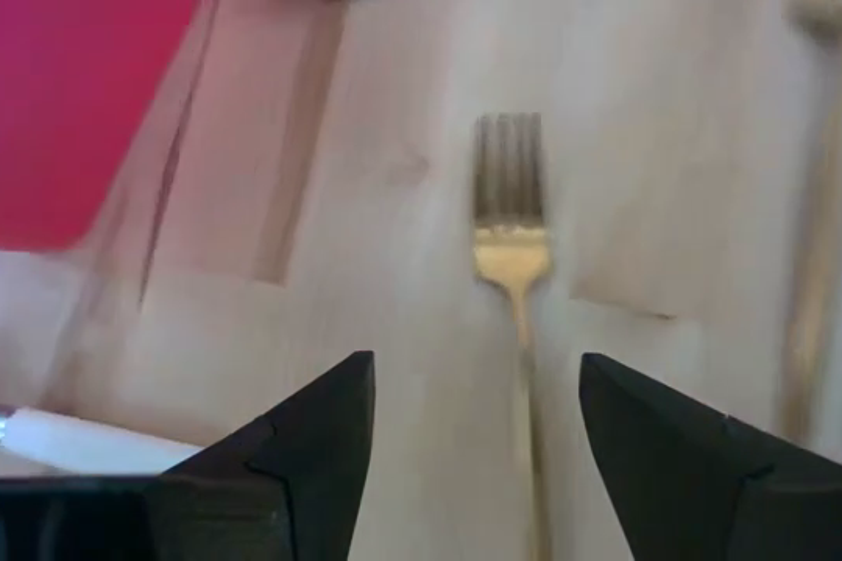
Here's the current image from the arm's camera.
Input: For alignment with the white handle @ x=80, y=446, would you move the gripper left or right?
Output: left
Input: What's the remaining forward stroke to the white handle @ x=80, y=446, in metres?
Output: 0.022
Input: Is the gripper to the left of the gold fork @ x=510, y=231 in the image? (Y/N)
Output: Y
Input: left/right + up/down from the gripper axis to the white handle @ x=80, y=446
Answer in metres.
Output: 0.112 to the left and 0.037 down
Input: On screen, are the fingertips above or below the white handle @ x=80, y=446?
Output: above
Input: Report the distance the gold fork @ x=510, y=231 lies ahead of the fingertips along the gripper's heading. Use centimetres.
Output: 6.0
